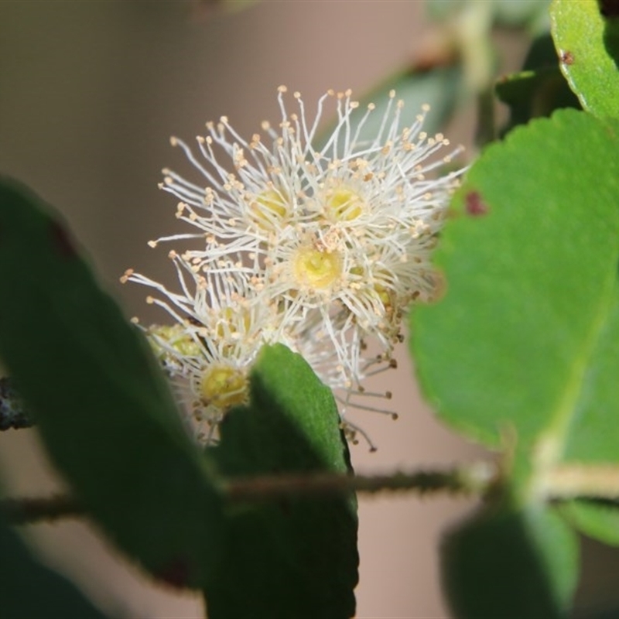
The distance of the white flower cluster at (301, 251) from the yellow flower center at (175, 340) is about 0.011 meters.
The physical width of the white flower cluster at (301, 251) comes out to 0.025 meters.
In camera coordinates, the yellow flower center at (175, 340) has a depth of 0.113 meters.
